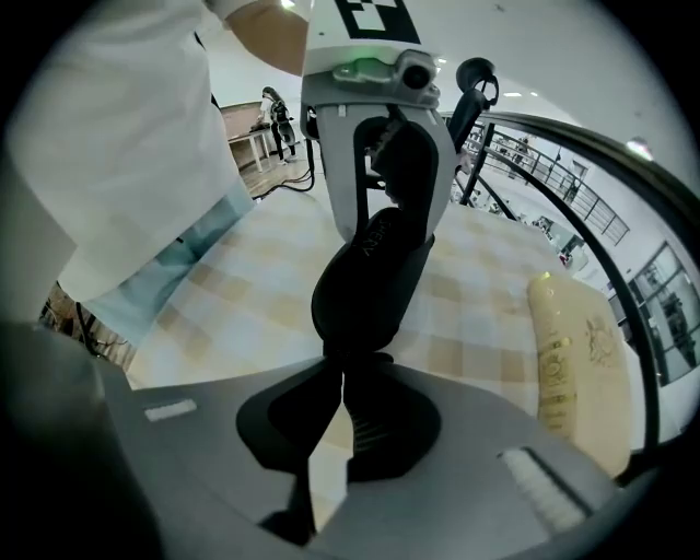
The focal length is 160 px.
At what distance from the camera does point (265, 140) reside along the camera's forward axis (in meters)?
2.585

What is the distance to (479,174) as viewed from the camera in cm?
76.2

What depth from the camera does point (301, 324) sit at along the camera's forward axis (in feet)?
0.452

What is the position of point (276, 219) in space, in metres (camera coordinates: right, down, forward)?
(-0.112, -0.086, 0.240)

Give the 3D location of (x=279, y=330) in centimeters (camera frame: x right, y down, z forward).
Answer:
(-6.0, 5.0, 13.4)

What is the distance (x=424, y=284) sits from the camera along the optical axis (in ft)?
0.525

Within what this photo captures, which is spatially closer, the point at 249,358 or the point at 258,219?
the point at 249,358

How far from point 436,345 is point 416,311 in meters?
0.035

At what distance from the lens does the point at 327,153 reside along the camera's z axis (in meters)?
0.086

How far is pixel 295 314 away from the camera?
0.470 ft

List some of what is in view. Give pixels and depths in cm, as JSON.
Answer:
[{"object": "case", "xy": [373, 279], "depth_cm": 10.5}]

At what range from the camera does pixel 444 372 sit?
10.8 centimetres

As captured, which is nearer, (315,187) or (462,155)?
(315,187)

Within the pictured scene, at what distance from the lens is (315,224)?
0.226 m

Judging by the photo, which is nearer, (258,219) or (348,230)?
(348,230)

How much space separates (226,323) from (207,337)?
2.6 cm

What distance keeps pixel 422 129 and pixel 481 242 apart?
0.192 m

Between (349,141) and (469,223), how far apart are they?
0.816 ft
